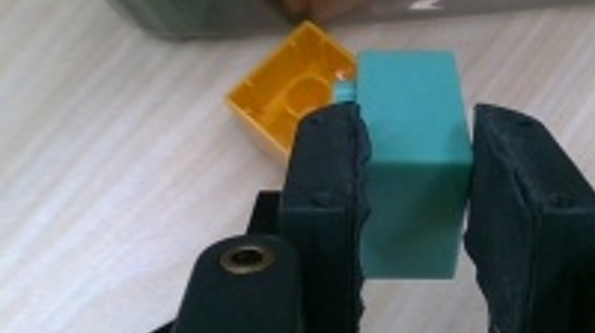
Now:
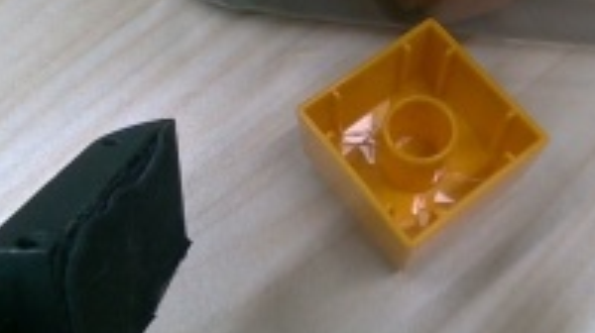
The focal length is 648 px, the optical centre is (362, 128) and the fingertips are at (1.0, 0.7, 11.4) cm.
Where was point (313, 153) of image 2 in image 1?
[245, 128]
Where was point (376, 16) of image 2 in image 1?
[280, 24]
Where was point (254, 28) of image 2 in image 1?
[195, 48]
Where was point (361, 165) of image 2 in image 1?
[277, 130]
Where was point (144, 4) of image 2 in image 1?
[114, 45]
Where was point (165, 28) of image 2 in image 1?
[132, 59]
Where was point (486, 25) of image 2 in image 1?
[359, 17]
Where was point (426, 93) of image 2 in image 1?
[316, 73]
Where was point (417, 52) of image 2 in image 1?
[302, 45]
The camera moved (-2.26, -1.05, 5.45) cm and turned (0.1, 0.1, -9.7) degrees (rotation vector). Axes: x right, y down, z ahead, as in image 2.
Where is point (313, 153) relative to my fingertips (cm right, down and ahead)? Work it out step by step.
Match in image 1: (245, 128)
Lens distortion: small
Without the rotation = (245, 128) rotated by (-0.1, -0.1, 9.7) degrees = (245, 109)
Parallax in x = 245 - 313 = -68 px
Pixels from centre = 245 - 362 = -117 px
Depth = (focal length * move right - pixels from centre * move ahead) / parallax = (648 * (-2.26) - (-117) * 5.45) / (-68) = (-1464.48 - (-637.65)) / (-68) = -826.83 / (-68) = 12.2 cm
Right of the camera = (x - centre x) * depth / focal length = (313 - 362) * 12.2 / 648 = -0.9 cm
Down from the camera = (y - centre y) * depth / focal length = (153 - 128) * 12.2 / 648 = 0.5 cm
From the fingertips = (right, down, depth) - fingertips = (-0.9, 0.5, 12.2) - (1.0, 0.7, 11.4) = (-1.9, -0.2, 0.8) cm
Between the fingers? maybe
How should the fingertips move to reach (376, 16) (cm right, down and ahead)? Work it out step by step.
Match in image 1: (280, 24)
Lens distortion: small
Without the rotation = (280, 24) rotated by (-0.1, -0.1, 9.7) degrees = (297, 13)
Parallax in x = 297 - 376 = -79 px
Pixels from centre = 297 - 362 = -65 px
Depth = (focal length * move right - pixels from centre * move ahead) / parallax = (648 * (-2.26) - (-65) * 5.45) / (-79) = (-1464.48 - (-354.25)) / (-79) = -1110.23 / (-79) = 14.1 cm
Right of the camera = (x - centre x) * depth / focal length = (376 - 362) * 14.1 / 648 = 0.3 cm
Down from the camera = (y - centre y) * depth / focal length = (16 - 128) * 14.1 / 648 = -2.4 cm
From the fingertips = (right, down, depth) - fingertips = (0.3, -2.4, 14.1) - (1.0, 0.7, 11.4) = (-0.7, -3.1, 2.7) cm
Between the fingers? no
